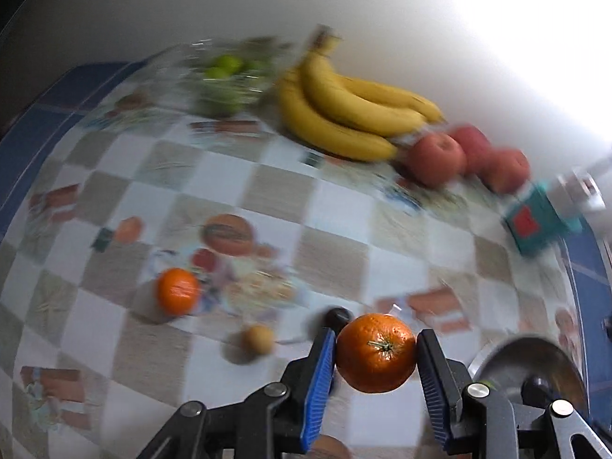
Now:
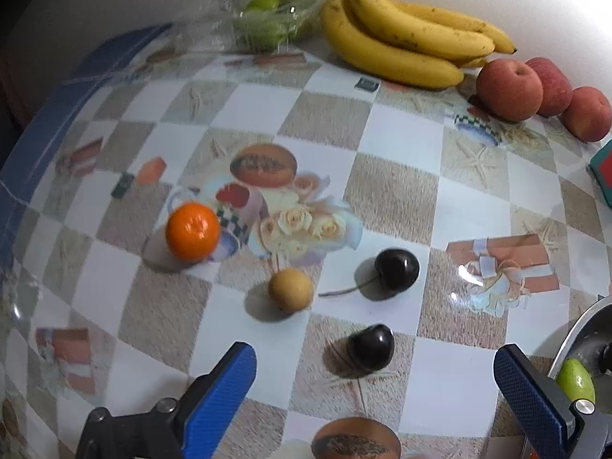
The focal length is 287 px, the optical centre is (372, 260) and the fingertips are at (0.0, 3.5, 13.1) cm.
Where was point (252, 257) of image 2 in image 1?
[225, 313]
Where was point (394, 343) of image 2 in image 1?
[338, 377]
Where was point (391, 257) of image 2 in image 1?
[333, 315]
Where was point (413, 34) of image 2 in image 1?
[355, 115]
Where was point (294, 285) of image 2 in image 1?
[259, 336]
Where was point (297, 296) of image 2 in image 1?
[261, 344]
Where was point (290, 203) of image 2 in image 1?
[252, 269]
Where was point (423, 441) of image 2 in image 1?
[368, 450]
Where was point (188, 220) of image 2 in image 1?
[176, 283]
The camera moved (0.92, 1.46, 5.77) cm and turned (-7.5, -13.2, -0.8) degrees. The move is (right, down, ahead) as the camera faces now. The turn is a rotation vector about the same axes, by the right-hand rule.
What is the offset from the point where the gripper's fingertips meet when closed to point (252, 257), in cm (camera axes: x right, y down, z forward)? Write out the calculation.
Match in image 1: (225, 313)
Lens distortion: too large to triangulate
Depth ≈ 17.3 cm
Right of the camera ≈ -7.7 cm
Down from the camera ≈ -0.1 cm
Offset = (right, down, depth) − fingertips = (-7.7, -0.1, 17.3) − (0.0, 3.5, 13.1) = (-7.7, -3.6, 4.2) cm
If I closed now, would that point be between the fingertips? no
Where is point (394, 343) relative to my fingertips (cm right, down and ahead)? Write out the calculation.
Match in image 1: (338, 377)
Lens distortion: small
Without the rotation = (338, 377) rotated by (7.5, 13.2, 0.8) degrees = (403, 335)
Disparity in x = 403 − 394 = 9 px, too small to triangulate
Depth ≈ 15.7 cm
Right of the camera ≈ 1.2 cm
Down from the camera ≈ 4.7 cm
Offset = (right, down, depth) − fingertips = (1.2, 4.7, 15.7) − (0.0, 3.5, 13.1) = (1.2, 1.2, 2.6) cm
If I closed now, would that point be between the fingertips? no
